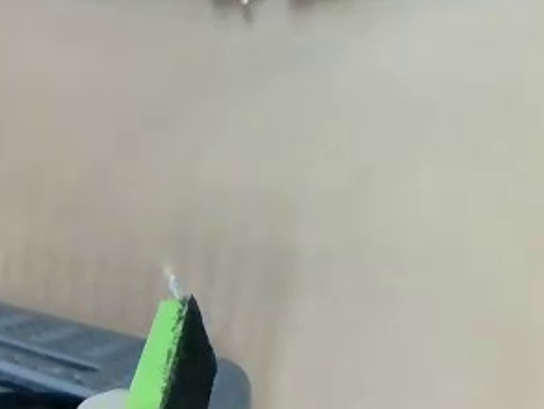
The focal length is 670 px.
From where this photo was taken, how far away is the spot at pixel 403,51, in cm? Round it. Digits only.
37
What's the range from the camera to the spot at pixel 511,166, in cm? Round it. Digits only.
36
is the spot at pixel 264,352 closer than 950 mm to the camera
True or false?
True
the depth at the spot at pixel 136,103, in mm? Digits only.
395
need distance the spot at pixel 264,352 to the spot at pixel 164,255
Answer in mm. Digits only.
81
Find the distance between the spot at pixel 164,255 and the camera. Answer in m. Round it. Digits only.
0.39
